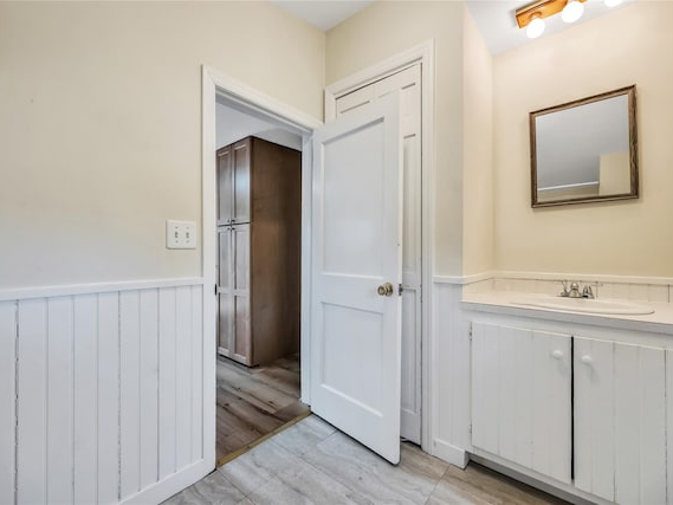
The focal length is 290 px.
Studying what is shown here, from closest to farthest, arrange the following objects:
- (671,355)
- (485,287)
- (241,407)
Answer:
(671,355) → (485,287) → (241,407)

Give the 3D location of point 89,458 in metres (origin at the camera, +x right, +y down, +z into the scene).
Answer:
(-0.91, 0.76, 1.12)

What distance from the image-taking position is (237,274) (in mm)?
2887

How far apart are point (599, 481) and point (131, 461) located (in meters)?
1.86

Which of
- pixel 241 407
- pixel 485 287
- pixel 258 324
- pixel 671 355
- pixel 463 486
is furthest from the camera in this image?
pixel 258 324

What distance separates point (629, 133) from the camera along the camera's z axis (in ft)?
4.79

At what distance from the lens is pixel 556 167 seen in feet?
5.48

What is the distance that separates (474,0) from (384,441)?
226 centimetres

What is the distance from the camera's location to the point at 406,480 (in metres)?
1.37

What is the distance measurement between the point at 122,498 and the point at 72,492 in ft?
0.59

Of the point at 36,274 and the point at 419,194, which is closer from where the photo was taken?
the point at 36,274

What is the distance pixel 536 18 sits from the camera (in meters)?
1.50

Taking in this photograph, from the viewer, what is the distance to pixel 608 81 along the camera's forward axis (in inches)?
59.7

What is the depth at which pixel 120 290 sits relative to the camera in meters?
1.17

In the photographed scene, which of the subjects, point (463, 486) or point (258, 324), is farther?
point (258, 324)

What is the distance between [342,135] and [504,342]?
1.38 meters

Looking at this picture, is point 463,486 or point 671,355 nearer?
point 671,355

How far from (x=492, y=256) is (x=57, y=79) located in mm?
2228

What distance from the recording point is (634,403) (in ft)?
3.45

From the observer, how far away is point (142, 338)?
124 centimetres

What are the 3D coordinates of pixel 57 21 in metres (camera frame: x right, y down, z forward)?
(-0.96, -0.79, 1.04)

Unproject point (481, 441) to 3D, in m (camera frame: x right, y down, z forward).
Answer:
(0.70, 0.90, 1.38)

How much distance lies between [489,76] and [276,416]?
2.57 m
